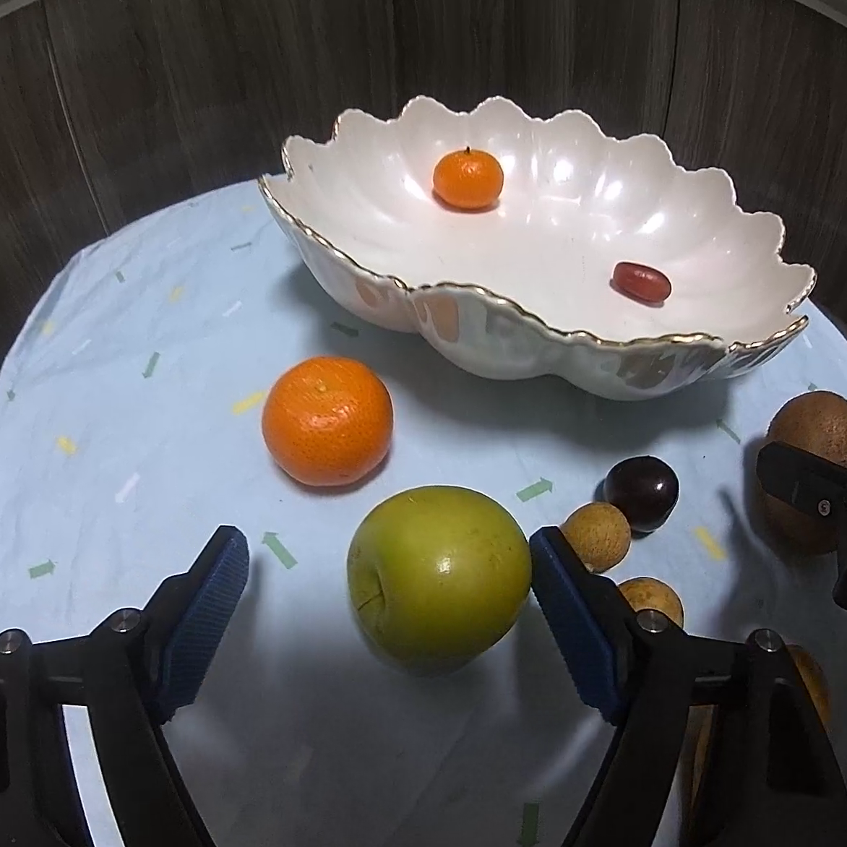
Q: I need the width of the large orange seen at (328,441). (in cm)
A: 4.3 cm
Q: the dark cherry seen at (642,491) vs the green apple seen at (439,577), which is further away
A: the dark cherry
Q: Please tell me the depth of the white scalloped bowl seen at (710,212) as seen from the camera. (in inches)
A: 8.1 in
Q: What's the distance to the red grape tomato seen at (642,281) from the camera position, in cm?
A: 19.5 cm
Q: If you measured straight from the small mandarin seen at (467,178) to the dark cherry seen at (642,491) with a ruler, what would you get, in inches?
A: 8.5 in
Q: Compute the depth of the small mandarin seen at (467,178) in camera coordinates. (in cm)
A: 24.9 cm
